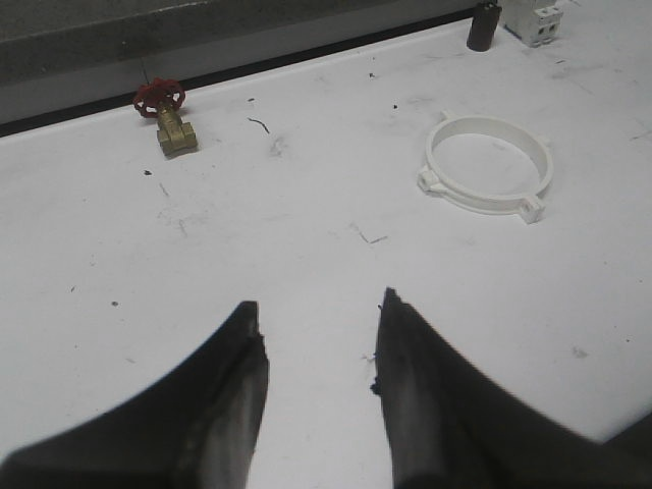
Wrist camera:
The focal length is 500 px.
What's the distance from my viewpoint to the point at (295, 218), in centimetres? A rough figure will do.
Approx. 45 cm.

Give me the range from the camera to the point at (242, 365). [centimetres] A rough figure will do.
Approx. 10 cm.

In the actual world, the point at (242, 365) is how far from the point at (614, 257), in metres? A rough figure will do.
Approx. 0.42 m.

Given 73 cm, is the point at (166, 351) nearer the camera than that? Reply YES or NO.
YES.

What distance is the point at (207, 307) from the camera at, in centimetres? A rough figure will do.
Approx. 39 cm.

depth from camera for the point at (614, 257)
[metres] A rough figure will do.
Approx. 0.42 m.

